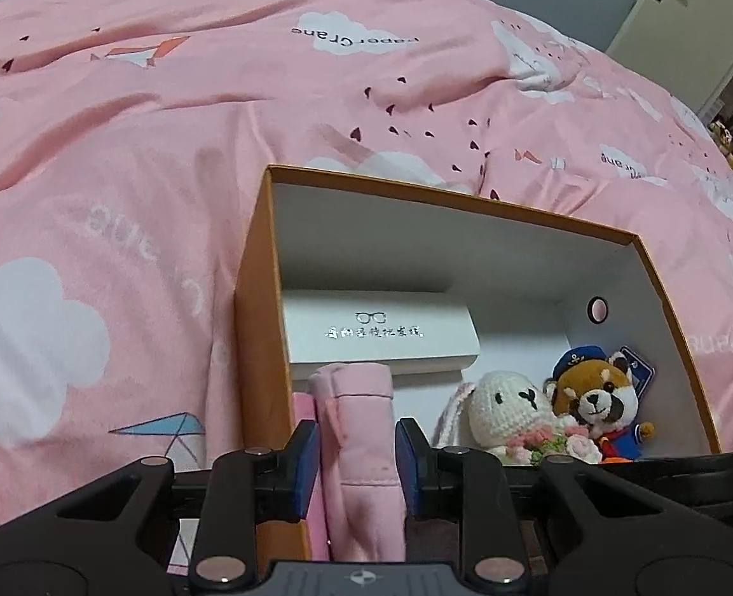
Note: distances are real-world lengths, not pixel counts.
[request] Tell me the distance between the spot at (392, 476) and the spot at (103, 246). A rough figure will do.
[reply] Somewhere around 18 cm.
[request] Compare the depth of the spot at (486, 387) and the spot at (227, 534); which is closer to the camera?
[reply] Should be the spot at (227, 534).
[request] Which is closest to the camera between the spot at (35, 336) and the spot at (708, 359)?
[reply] Going with the spot at (35, 336).
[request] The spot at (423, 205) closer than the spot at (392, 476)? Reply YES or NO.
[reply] NO
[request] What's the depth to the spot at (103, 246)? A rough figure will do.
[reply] Depth: 22 cm.
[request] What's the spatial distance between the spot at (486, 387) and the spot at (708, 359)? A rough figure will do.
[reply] Best guess: 22 cm.
